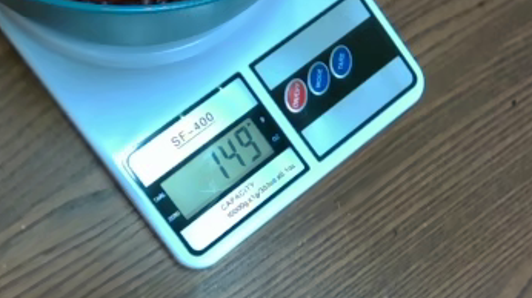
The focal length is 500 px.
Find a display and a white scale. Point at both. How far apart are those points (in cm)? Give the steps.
Display: at (234, 155), depth ≈ 22.7 cm
White scale: at (220, 117), depth ≈ 22.7 cm
Difference in the image plane ≈ 1.9 cm
Depth difference = 22.7 - 22.7 = 0.0 cm
Straight-line distance = sqrt(difference in the image plane^2 + depth difference^2) = sqrt(1.9^2 + 0.0^2) = 1.9 cm
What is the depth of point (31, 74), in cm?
24.2
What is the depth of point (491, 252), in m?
0.251
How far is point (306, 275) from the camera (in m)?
0.240
